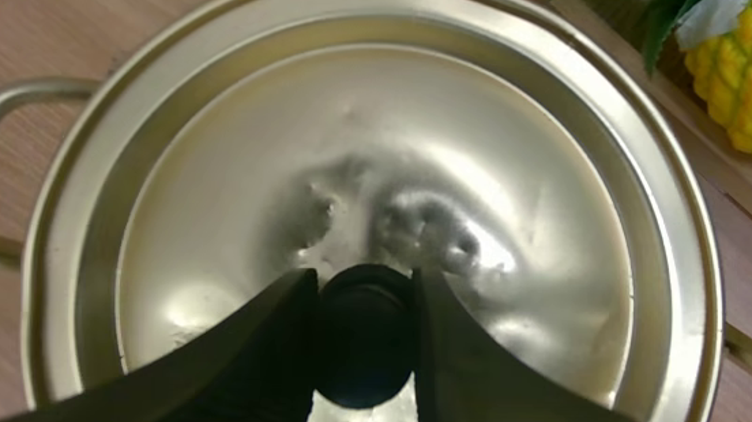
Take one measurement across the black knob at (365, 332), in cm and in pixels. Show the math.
Physical size ≈ 3.1 cm
Edge pixels: (365, 264), (365, 409)
Size in pixels = 409 - 264 = 145 px
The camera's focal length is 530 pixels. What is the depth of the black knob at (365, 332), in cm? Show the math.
Distance = focal length * physical size / size in pixels = 530 * 3.1 / 145 = 11.3 cm
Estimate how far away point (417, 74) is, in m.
0.140
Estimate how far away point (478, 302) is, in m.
0.142
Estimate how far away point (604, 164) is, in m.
0.138
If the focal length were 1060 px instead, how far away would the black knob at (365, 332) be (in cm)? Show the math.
Distance = focal length * physical size / size in pixels = 1060 * 3.1 / 145 = 22.7 cm
